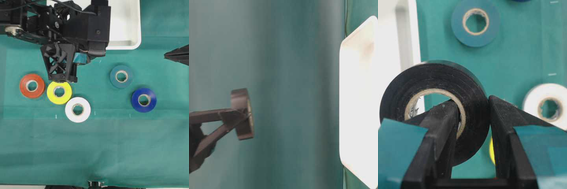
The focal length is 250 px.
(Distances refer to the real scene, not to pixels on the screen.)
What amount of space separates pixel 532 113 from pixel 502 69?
8.2 centimetres

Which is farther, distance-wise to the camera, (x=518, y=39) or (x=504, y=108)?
(x=518, y=39)

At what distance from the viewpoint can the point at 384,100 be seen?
15.3 centimetres

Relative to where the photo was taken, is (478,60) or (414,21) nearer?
(414,21)

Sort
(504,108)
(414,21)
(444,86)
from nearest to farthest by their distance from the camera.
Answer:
(504,108) < (444,86) < (414,21)

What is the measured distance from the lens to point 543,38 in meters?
0.384

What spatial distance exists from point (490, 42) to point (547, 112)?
14.2 cm

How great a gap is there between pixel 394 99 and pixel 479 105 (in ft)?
0.171

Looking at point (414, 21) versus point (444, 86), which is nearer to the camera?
point (444, 86)

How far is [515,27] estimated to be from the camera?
0.384m

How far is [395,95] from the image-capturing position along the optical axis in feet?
0.498

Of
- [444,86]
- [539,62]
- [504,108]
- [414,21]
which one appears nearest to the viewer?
[504,108]

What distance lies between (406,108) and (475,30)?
0.259 metres

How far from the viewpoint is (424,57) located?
0.387 metres

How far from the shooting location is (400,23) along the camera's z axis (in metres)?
0.392

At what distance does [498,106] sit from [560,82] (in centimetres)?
28.7

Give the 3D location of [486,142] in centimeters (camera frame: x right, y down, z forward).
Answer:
(2.3, 7.5, 39.9)

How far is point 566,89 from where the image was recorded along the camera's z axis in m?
0.371

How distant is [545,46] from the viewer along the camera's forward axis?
38.5 centimetres

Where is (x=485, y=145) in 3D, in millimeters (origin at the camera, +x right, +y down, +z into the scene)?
(22, 81, 399)

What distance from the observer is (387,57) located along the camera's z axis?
39.4 cm

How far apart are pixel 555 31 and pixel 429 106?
0.740 feet

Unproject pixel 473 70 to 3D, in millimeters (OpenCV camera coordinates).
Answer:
(2, -38, 390)
